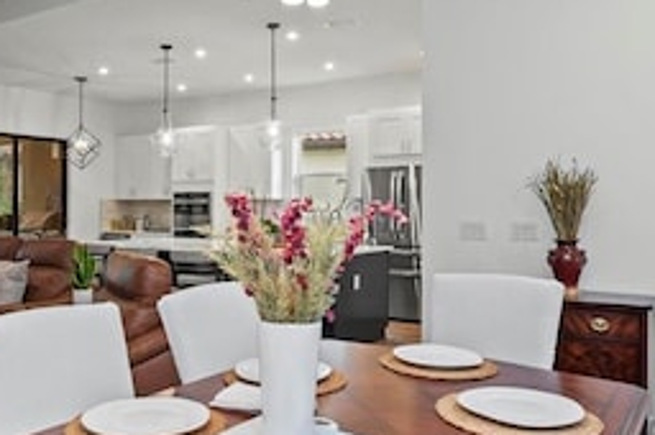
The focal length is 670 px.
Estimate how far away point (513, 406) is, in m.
1.610
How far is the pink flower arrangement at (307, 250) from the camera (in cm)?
124.3
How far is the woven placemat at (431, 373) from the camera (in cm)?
198.5
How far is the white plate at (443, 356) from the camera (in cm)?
209.6
